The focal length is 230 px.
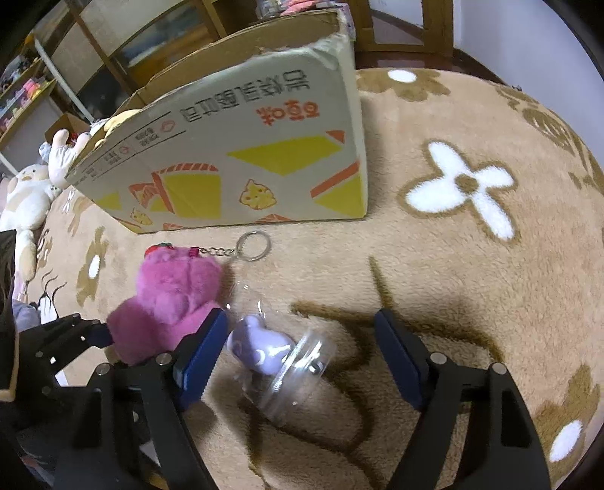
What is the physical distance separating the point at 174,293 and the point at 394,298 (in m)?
0.119

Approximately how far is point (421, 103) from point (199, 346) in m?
0.266

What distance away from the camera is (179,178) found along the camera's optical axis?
0.123m

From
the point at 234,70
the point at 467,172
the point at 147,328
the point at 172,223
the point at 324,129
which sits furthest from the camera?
the point at 172,223

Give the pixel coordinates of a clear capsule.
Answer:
[291, 362]

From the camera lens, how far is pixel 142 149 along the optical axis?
0.098 m

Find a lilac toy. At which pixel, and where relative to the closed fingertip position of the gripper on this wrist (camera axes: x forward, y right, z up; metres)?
[261, 347], offset (-0.012, -0.023, -0.016)

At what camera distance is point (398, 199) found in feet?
0.473

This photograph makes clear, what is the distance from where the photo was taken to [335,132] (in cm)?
8.8

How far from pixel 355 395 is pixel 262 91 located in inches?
5.65

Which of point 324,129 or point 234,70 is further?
point 324,129

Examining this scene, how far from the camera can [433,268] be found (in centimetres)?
11.9

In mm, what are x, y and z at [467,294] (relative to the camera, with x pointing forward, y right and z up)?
(105, 94, -25)

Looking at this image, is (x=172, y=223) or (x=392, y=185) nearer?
(x=392, y=185)

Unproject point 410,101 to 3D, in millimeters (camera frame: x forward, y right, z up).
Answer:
(181, 110, 150)

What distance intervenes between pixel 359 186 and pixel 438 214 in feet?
0.198

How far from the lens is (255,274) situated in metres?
0.150

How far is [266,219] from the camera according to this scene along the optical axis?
0.158m

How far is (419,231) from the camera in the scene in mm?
131
